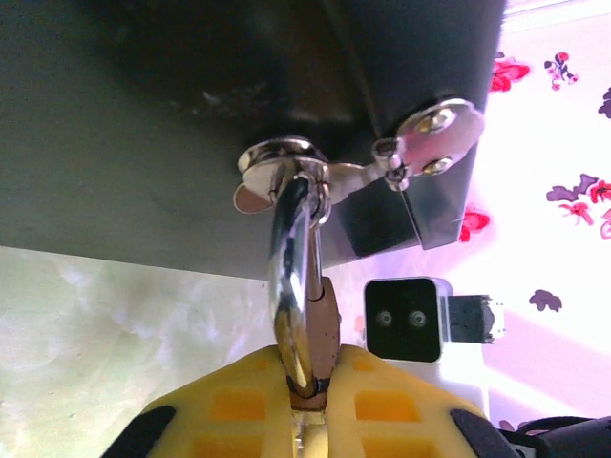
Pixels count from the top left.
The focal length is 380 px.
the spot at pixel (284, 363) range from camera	73 mm.
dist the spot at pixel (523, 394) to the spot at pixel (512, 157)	368 mm.
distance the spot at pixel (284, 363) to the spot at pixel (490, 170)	647 mm.
